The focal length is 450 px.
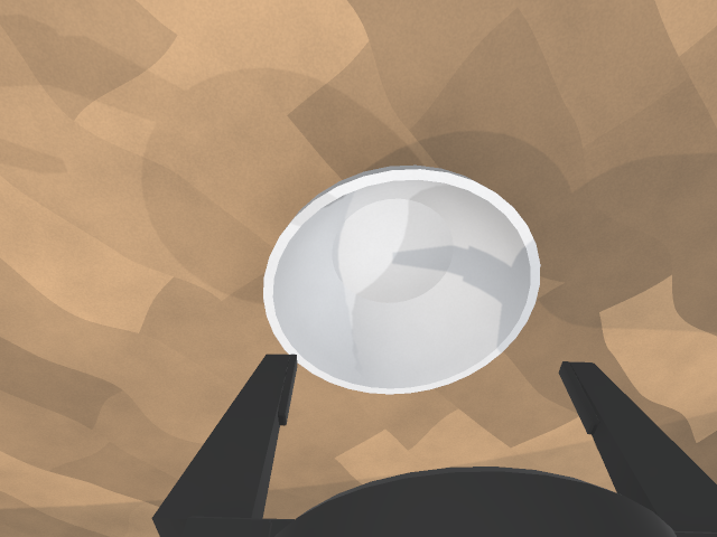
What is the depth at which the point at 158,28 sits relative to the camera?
127 mm

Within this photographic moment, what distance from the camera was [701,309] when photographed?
0.193 meters

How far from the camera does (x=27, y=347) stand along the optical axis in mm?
189

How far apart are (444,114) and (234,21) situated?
67mm

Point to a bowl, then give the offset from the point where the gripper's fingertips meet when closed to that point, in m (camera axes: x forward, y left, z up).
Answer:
(401, 280), offset (0.052, 0.002, 0.021)

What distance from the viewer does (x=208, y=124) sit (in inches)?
5.59

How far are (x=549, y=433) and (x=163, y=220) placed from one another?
0.212 m

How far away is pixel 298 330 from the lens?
6.21 inches

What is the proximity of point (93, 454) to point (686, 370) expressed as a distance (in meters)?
0.294

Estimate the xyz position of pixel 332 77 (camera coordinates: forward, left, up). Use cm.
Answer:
(13.6, 0.8, 5.8)

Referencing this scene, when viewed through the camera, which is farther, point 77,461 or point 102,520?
point 102,520

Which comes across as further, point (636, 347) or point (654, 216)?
point (636, 347)

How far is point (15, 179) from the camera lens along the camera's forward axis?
0.489ft

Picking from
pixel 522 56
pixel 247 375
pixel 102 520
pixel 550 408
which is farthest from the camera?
pixel 102 520

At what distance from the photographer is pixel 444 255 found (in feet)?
0.550

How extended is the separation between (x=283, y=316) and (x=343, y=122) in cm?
6.6

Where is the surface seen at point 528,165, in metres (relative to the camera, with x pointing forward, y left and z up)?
(0.154, -0.058, 0.035)

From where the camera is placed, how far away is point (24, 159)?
0.146 metres
